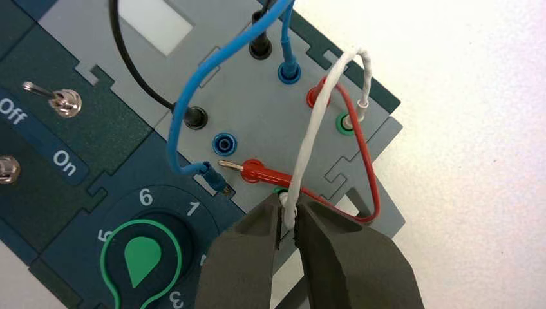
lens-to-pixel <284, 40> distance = 0.126m
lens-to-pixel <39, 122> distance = 0.164m
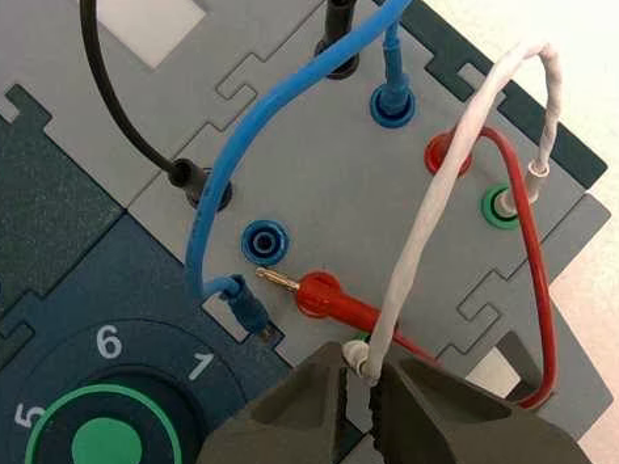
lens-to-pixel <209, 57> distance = 0.176m
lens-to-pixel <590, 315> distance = 0.244m
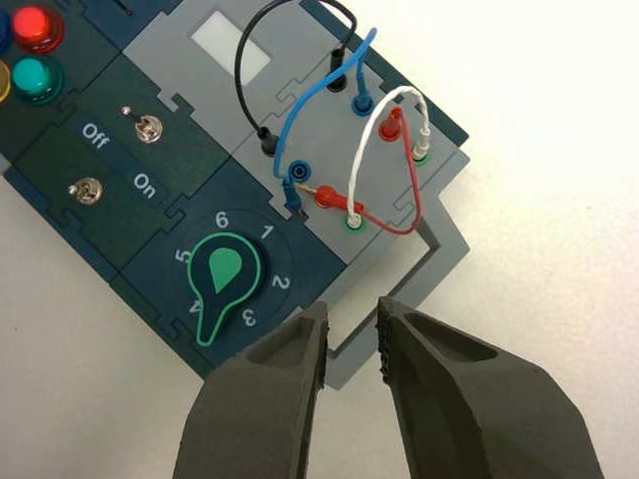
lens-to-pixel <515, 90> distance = 0.341m
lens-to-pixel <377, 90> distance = 0.261m
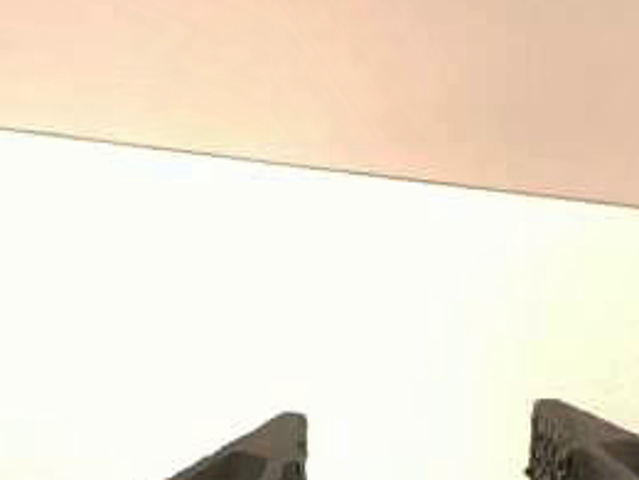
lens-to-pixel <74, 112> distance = 0.576m
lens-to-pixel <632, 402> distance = 0.474m
